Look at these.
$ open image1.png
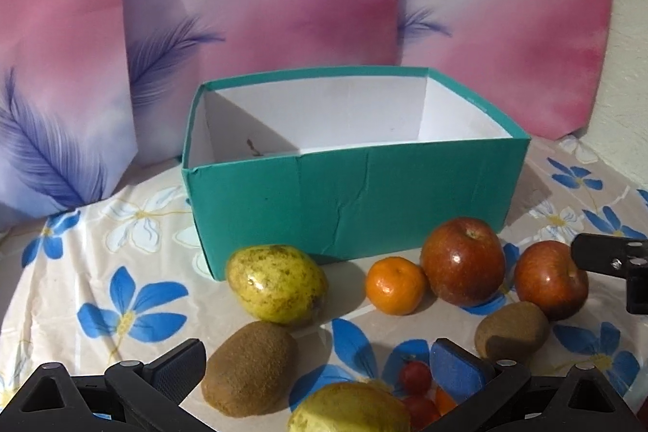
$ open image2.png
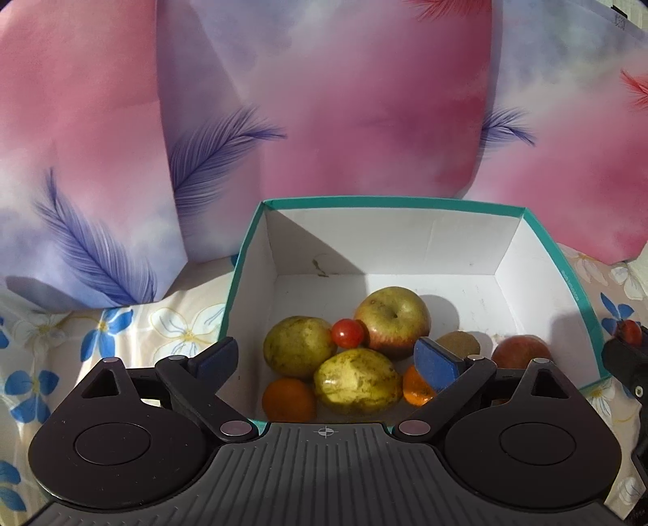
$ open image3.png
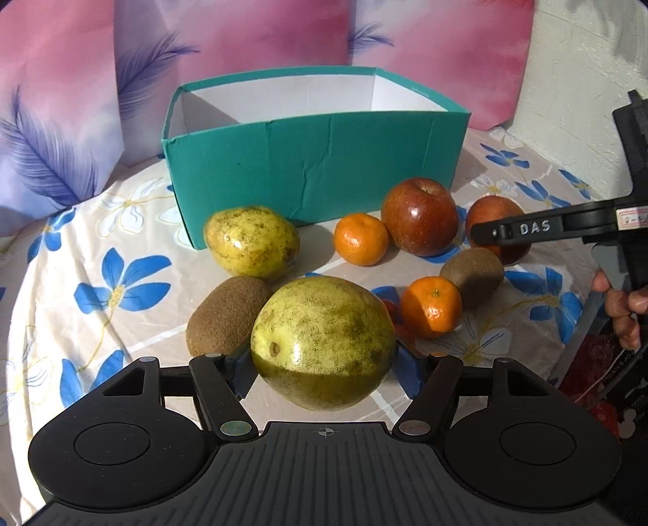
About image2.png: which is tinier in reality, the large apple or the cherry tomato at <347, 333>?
cherry tomato
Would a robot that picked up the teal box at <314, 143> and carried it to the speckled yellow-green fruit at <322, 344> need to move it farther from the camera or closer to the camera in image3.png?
closer
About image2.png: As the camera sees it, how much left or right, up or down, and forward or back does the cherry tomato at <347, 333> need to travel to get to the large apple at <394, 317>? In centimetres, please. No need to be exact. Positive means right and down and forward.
[4, -1, 1]
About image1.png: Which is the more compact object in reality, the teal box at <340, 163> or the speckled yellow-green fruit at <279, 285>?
speckled yellow-green fruit
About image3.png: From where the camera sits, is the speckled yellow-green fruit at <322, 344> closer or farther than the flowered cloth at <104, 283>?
closer
